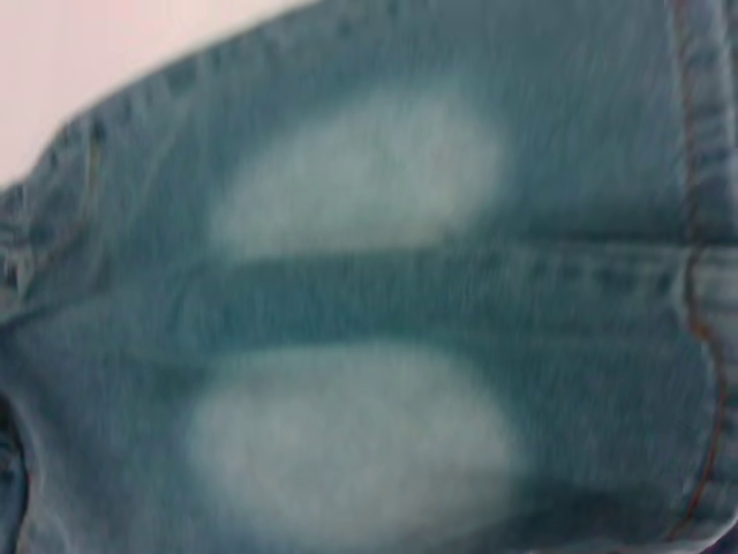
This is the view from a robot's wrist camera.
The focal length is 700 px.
Along the camera's viewing axis, pixel (484,118) is 299 mm out.
Looking through the camera, pixel (525,53) is about 294 mm away.
Measured from the camera, pixel (706,466) is 220 mm away.
The z-distance from the camera to pixel (434,305) is 270 mm.
Measured from the camera, pixel (273,115) is 377 mm away.
Relative to the camera, pixel (181,368) sits at a depth of 367 mm.
The picture puts pixel (580,53) at a depth of 279 mm.
